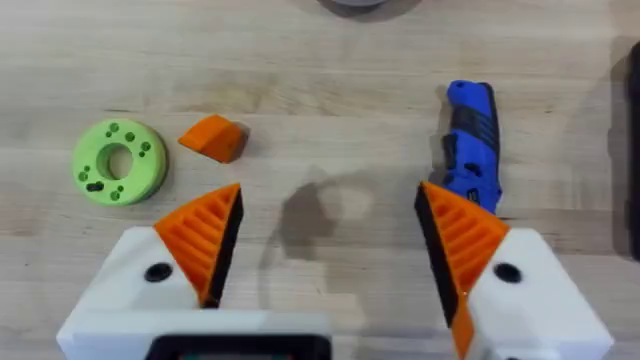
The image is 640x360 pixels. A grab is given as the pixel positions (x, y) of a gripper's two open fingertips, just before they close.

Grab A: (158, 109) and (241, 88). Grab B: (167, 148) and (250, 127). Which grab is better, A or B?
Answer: B

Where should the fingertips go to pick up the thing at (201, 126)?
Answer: [[184, 167], [234, 108]]

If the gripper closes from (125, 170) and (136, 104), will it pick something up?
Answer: Yes

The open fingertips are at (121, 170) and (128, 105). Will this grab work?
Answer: Yes

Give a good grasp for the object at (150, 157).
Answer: [[123, 163], [130, 112]]

